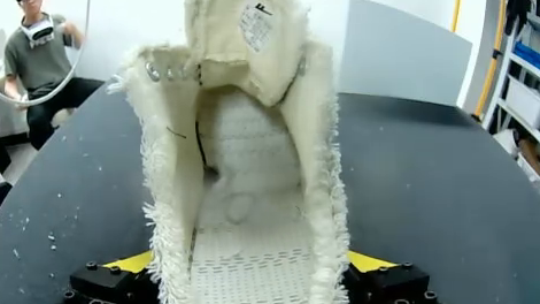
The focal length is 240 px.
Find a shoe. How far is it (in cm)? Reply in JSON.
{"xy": [236, 106], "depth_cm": 16.9}
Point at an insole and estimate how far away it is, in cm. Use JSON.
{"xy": [252, 257], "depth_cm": 11.4}
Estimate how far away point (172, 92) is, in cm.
12.6
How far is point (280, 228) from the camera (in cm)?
12.7
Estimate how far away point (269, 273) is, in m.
0.106
